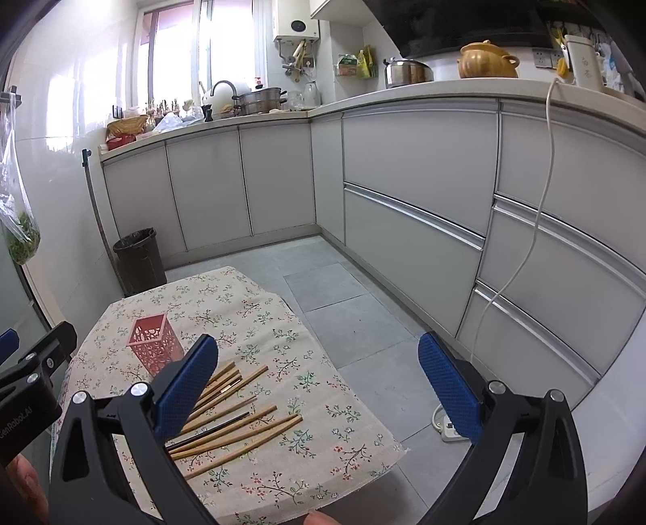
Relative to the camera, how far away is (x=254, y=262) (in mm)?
1334

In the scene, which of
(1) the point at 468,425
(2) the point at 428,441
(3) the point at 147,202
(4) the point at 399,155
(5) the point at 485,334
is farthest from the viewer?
(3) the point at 147,202

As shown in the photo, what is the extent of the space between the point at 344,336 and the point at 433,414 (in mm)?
406

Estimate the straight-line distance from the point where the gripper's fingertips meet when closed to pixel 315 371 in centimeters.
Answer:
30.4

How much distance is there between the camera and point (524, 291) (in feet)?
1.31

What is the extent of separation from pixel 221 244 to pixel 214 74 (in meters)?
1.40

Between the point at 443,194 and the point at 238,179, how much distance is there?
3.476ft

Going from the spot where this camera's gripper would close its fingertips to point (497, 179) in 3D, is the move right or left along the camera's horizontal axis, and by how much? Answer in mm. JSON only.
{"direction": "right", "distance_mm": 384}

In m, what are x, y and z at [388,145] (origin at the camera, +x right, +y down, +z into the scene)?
(0.230, -0.403, 0.730)

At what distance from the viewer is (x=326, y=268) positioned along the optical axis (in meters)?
1.24

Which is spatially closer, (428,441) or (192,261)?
(428,441)

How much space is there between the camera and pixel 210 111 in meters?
1.02

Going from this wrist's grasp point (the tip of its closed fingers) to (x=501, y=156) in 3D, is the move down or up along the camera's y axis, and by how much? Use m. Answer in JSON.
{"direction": "up", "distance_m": 0.269}

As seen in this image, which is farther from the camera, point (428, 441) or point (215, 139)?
point (215, 139)

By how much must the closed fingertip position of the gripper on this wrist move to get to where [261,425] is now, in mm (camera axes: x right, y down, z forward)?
(-87, 201, 182)

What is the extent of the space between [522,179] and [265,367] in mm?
614

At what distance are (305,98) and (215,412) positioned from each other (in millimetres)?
1899

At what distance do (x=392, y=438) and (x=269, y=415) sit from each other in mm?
189

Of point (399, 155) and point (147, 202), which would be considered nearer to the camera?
point (399, 155)

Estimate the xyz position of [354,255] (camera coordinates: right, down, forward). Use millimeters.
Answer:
(173, -58, 1200)

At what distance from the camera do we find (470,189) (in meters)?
0.49

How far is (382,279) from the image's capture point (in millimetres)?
1020

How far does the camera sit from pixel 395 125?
0.66 meters

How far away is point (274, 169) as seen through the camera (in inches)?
51.27

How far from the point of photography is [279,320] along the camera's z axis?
521mm

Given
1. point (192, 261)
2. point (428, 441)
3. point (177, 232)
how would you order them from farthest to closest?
point (192, 261) > point (177, 232) > point (428, 441)

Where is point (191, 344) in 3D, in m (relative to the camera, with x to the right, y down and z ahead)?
(-0.268, 0.164, 0.459)
